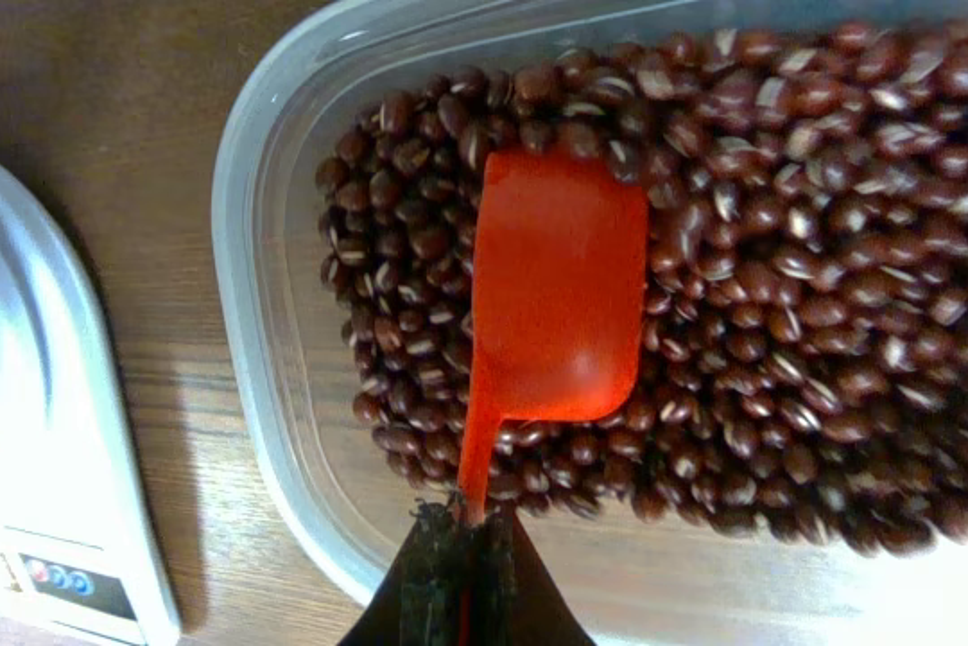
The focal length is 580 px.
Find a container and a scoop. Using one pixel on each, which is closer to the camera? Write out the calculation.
Container: at (665, 584), depth ~ 17.4 cm
Scoop: at (561, 221), depth ~ 10.2 cm
Depths: 10.2 < 17.4
Answer: scoop
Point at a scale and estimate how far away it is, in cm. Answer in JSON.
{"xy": [31, 532], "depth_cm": 24.7}
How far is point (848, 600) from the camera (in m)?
0.156
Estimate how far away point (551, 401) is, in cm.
10.1
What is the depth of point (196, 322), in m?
0.216
